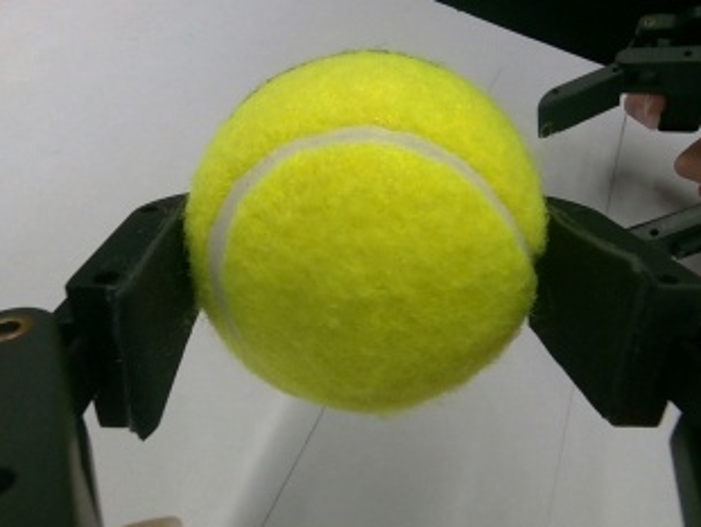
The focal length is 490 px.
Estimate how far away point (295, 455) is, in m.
0.177
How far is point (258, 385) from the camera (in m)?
0.191
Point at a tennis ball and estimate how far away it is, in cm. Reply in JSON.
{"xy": [365, 216], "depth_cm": 7.2}
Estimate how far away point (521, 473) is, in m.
0.187
